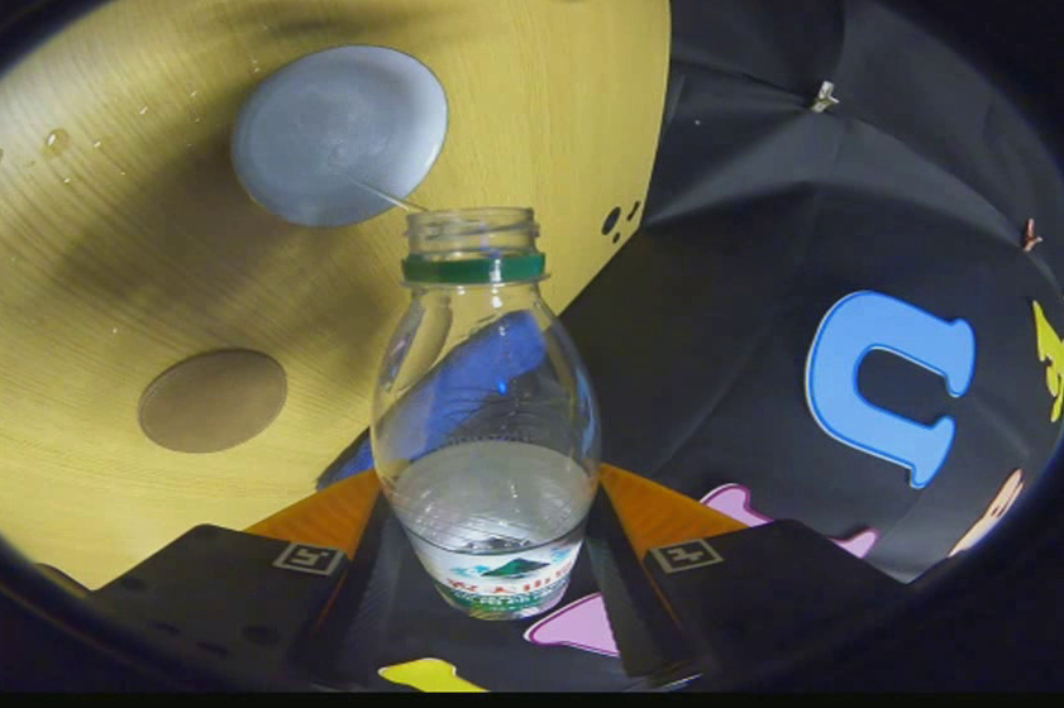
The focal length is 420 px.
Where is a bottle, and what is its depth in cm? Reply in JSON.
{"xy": [486, 434], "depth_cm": 9.1}
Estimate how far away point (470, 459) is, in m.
0.092
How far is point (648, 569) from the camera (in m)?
0.071
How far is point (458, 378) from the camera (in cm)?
9.1
